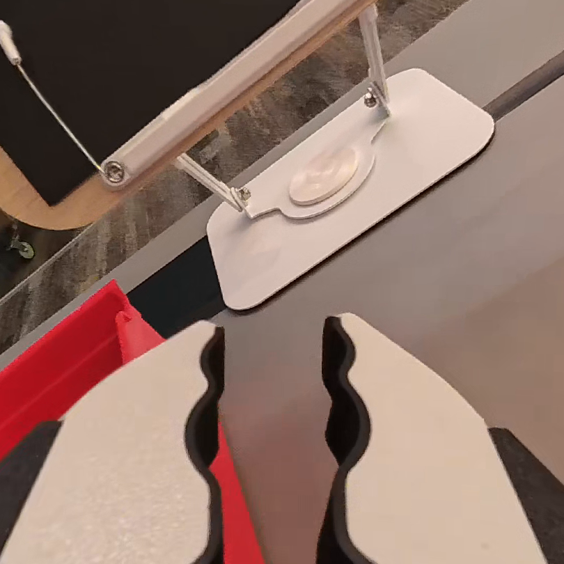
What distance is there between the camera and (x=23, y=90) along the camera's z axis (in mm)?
327

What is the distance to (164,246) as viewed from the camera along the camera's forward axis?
56.5 cm

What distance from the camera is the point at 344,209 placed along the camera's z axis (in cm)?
42.5

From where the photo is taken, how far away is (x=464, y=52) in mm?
480

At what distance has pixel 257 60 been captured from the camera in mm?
306

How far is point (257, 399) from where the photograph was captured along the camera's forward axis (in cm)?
34.9

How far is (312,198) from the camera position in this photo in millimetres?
444
